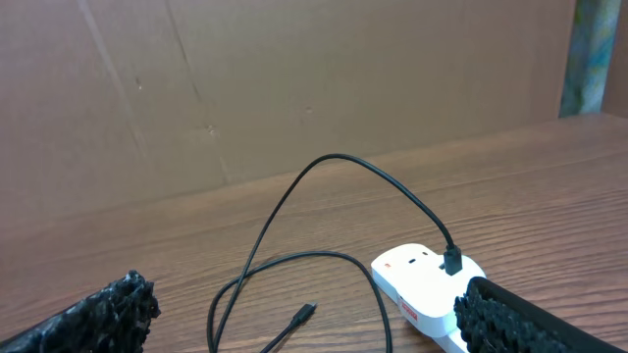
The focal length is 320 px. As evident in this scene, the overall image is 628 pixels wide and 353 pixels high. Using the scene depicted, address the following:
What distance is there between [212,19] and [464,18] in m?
0.422

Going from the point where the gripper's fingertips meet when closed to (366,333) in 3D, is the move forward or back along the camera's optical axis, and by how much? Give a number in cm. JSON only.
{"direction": "forward", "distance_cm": 19.0}

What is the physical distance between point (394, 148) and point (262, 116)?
0.862 feet

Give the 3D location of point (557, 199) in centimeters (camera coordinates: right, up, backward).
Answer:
(31.0, -3.1, -39.6)

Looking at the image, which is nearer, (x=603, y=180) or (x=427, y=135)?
(x=603, y=180)

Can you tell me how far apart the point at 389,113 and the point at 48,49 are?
1.999ft

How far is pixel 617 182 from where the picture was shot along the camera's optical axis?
0.402m

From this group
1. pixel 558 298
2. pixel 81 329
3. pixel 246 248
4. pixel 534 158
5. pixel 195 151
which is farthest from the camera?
pixel 195 151

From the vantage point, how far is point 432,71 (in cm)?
56.5

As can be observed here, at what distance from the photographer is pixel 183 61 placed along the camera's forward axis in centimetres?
55.5

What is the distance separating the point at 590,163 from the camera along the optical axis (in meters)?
0.451

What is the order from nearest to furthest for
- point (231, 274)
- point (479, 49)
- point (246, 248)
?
point (231, 274)
point (246, 248)
point (479, 49)

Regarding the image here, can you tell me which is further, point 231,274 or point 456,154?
point 456,154

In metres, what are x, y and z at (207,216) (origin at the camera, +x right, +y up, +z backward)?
(-0.177, -0.070, -0.545)

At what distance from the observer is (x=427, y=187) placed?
1.578 feet

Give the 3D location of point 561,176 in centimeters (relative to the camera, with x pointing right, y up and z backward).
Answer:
(34.7, -0.2, -43.6)

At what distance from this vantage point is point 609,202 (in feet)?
1.220

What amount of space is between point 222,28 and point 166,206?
345 mm

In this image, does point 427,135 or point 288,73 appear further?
point 427,135

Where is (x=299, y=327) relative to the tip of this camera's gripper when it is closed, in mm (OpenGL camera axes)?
(-11, -112, -212)

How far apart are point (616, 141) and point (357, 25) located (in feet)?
1.457

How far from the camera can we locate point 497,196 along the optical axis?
0.427 m

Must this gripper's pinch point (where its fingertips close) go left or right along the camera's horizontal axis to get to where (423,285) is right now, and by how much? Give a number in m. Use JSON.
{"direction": "right", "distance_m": 0.090}

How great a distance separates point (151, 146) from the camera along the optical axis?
24.28 inches

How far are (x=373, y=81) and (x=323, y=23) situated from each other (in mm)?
133

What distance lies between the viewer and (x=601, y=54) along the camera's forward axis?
55.6 cm

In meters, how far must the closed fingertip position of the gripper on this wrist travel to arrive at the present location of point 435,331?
0.187
